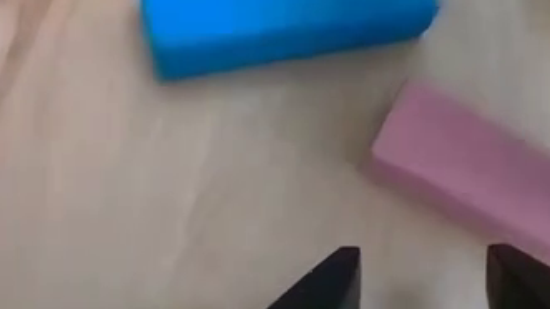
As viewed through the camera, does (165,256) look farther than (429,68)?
No

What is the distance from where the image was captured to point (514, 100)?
14.9 centimetres

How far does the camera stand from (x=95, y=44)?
142 millimetres

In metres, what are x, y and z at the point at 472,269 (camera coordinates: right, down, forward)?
(0.049, 0.029, 0.128)

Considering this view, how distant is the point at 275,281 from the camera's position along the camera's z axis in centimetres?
12.4

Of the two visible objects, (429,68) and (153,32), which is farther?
(429,68)

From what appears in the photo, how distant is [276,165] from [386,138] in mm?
28

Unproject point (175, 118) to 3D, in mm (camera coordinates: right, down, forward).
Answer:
(-23, -8, 136)

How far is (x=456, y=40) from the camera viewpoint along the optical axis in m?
0.154

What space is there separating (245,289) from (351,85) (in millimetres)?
60

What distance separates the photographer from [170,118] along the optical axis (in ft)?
0.447

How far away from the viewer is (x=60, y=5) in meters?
0.145

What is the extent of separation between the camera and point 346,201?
13.2cm

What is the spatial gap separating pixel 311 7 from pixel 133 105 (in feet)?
0.161

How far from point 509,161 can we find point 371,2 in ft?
0.178

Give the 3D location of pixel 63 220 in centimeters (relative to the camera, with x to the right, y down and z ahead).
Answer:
(-4.4, 1.4, 12.5)

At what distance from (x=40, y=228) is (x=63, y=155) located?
17 mm

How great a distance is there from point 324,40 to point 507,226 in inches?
2.60

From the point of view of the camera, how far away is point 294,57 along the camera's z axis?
144mm

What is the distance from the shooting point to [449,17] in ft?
0.516
